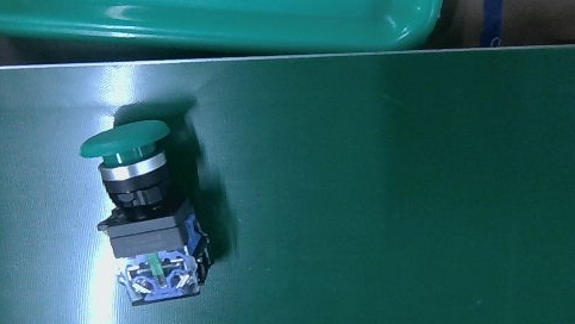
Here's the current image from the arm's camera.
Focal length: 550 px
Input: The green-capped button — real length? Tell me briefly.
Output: I make the green-capped button about 35 millimetres.
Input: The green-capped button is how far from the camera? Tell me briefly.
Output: Roughly 226 millimetres from the viewpoint.
